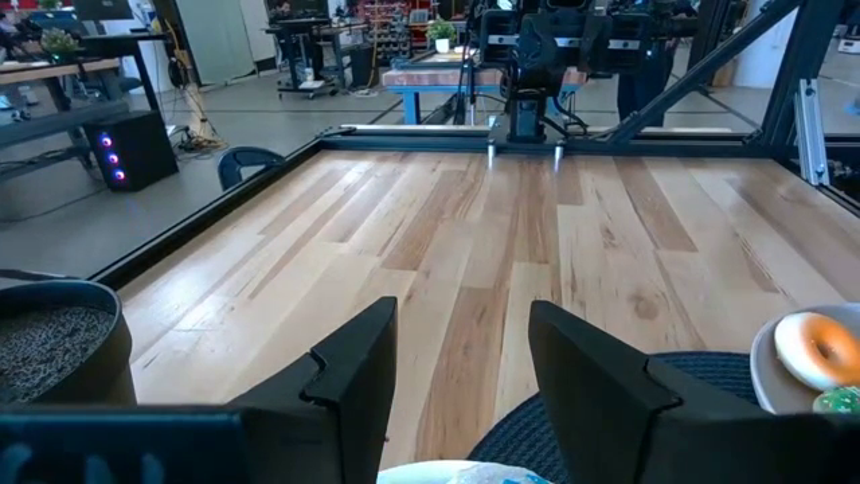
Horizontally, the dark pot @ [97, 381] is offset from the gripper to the left.
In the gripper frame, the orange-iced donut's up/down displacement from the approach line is 9.0cm down.
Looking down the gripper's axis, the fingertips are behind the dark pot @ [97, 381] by 6.2cm.
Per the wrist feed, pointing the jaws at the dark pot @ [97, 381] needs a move down.
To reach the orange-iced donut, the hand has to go right.
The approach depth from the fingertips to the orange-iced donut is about 13.1cm.
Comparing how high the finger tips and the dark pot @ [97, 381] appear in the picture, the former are higher.
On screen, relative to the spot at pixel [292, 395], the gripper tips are higher.
